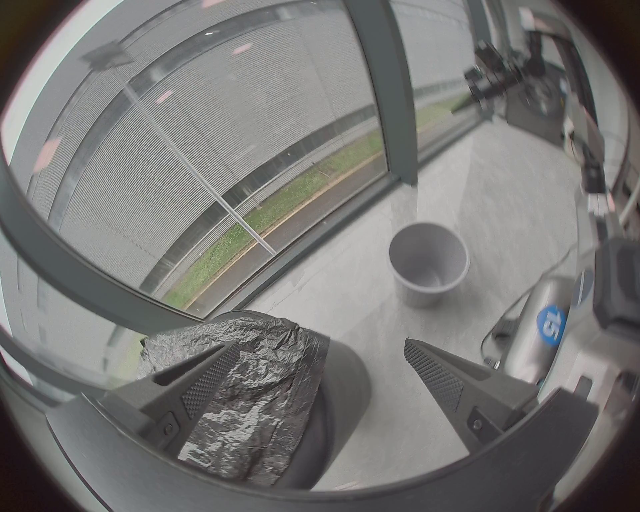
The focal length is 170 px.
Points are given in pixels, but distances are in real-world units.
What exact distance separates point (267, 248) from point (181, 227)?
39.1 cm

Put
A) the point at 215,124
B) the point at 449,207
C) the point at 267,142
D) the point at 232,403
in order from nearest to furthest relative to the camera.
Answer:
the point at 232,403
the point at 215,124
the point at 267,142
the point at 449,207

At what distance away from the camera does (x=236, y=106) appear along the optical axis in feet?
1.352

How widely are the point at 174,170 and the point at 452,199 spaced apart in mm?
1192

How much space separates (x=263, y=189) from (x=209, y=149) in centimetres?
25.3

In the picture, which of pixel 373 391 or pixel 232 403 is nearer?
pixel 232 403

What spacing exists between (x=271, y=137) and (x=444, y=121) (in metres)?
1.364

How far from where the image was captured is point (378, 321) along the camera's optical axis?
1.922 ft

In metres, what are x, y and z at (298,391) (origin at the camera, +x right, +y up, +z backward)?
(-0.022, -0.141, -0.153)

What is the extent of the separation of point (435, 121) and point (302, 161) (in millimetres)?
1113

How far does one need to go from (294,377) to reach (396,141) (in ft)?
3.213

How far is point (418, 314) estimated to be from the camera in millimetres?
545

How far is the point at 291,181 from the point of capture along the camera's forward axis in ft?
2.247

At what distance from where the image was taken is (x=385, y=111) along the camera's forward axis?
62.4 centimetres

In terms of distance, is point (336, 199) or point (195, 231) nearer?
point (195, 231)

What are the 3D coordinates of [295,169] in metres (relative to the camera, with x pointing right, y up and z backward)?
(-0.100, 0.360, -0.663)

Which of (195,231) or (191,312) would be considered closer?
(195,231)

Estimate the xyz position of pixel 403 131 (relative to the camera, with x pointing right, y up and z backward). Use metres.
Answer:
(0.383, 0.577, -0.643)

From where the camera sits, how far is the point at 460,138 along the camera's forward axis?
95.0cm

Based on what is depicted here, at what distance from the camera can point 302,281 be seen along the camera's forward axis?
794mm

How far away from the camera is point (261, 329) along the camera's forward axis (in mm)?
188

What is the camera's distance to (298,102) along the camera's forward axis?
0.499 m

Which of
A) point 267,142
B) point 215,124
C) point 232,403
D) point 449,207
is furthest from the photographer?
point 449,207
